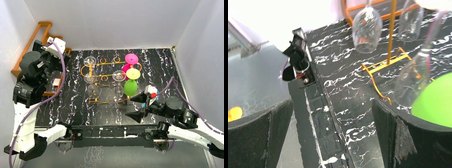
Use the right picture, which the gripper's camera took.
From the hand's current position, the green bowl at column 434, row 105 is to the right.
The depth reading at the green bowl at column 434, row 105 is 0.18 m.
